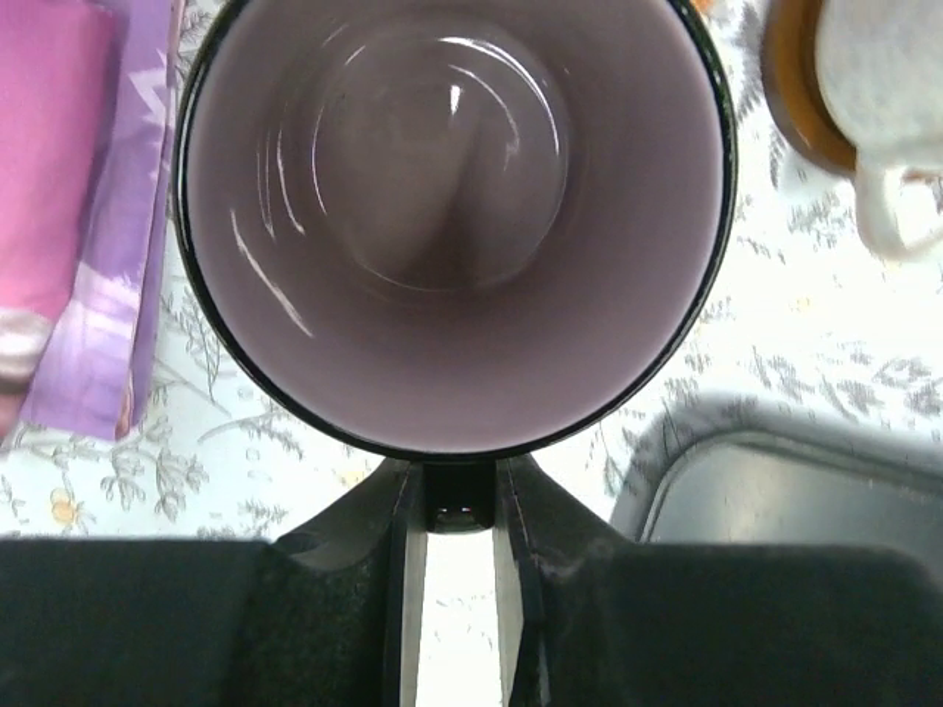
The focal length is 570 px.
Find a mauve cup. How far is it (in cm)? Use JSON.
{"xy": [457, 206], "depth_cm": 12.8}
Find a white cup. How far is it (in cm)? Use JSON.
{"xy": [878, 47], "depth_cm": 17.0}
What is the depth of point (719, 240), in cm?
9.4
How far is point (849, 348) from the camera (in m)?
0.25
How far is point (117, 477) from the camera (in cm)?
27.3
